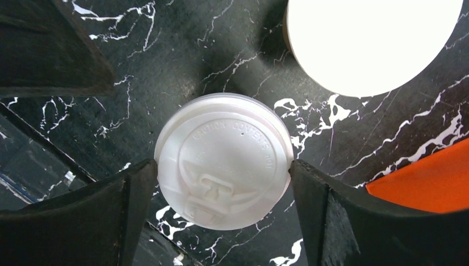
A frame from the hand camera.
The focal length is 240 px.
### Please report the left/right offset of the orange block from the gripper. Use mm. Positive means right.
+186

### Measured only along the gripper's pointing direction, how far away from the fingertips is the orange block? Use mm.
20

